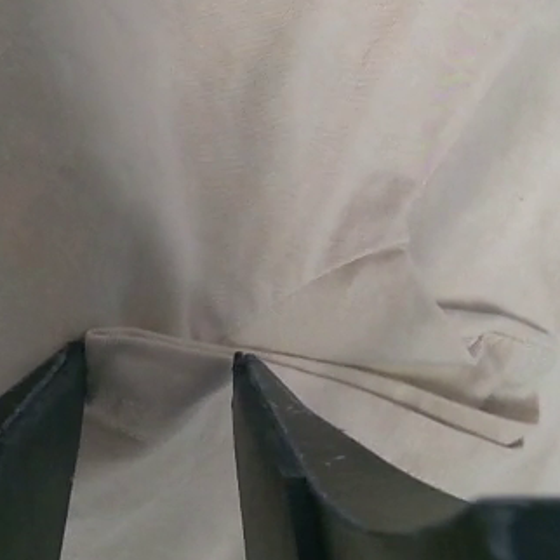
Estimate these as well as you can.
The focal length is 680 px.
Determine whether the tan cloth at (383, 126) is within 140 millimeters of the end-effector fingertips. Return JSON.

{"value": true}

